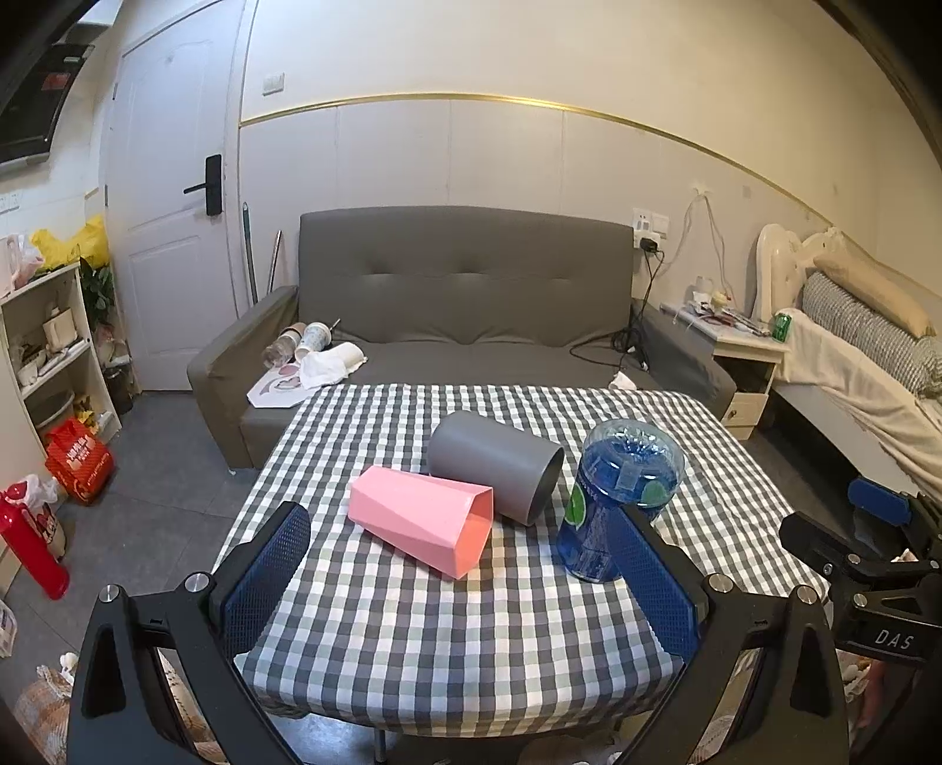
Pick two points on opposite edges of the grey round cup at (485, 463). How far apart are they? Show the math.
Real size ≈ 11.8 cm
Edge pixels: (429, 441), (553, 489)
Size in pixels = √((553 − 429)² + (489 − 441)²) = 133 px
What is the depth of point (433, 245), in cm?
109.7
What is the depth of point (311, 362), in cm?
94.1
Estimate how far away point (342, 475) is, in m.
0.34
